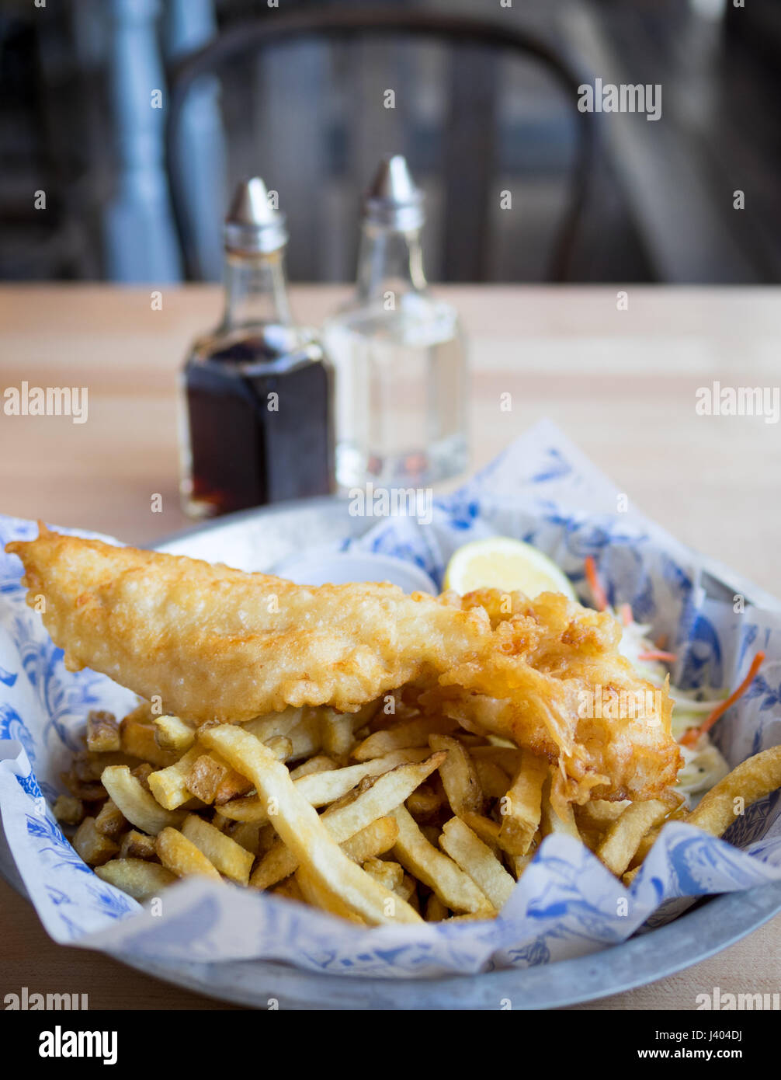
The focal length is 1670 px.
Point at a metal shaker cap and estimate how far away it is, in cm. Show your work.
Position in the image: (254, 221)
Endpoints: (247, 180), (259, 252)
Size in pixels = √((259 - 247)² + (252 - 180)²) = 73 px
Real size ≈ 3.3 cm
Distance = focal length · real size / size in pixels = 1670 · 3.3 / 73 = 75.5 cm
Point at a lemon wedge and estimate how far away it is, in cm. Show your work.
Position in the image: (505, 568)
Endpoints: (448, 562), (568, 579)
Size in pixels = √((568 - 448)² + (579 - 562)²) = 121 px
Real size ≈ 5.1 cm
Distance = focal length · real size / size in pixels = 1670 · 5.1 / 121 = 70.4 cm
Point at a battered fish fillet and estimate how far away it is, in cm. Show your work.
Position in the image: (235, 628)
Endpoints: (28, 598), (477, 655)
Size in pixels = √((477 - 28)² + (655 - 598)²) = 453 px
Real size ≈ 16.0 cm
Distance = focal length · real size / size in pixels = 1670 · 16.0 / 453 = 59.0 cm
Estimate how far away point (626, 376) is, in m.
0.990
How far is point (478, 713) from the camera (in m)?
0.581
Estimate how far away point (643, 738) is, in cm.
56.4
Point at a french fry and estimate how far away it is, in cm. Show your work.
Position in the image: (307, 828)
Endpoints: (218, 727), (388, 921)
Size in pixels = √((388 - 218)² + (921 - 727)²) = 258 px
Real size ≈ 8.4 cm
Distance = focal length · real size / size in pixels = 1670 · 8.4 / 258 = 54.4 cm
